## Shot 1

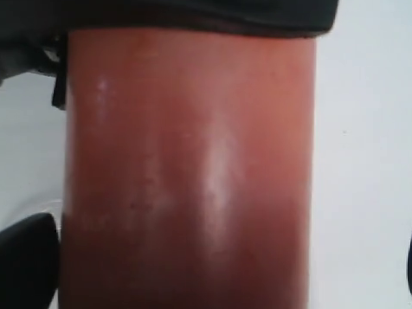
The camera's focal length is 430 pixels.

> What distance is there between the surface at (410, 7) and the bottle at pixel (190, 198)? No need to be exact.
about 43 centimetres
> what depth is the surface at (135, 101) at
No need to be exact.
about 8 centimetres
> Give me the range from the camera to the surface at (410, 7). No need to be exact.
about 42 centimetres
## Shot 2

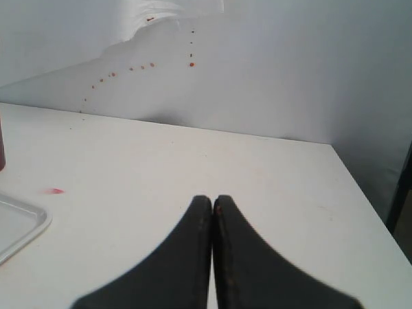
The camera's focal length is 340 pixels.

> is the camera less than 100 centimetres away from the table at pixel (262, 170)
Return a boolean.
true
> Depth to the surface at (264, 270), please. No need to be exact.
about 7 centimetres
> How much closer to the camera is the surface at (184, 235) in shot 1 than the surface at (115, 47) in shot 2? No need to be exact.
59 centimetres
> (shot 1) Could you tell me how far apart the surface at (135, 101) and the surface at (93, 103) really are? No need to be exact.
about 1 centimetre
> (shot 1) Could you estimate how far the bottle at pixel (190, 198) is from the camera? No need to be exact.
about 8 centimetres
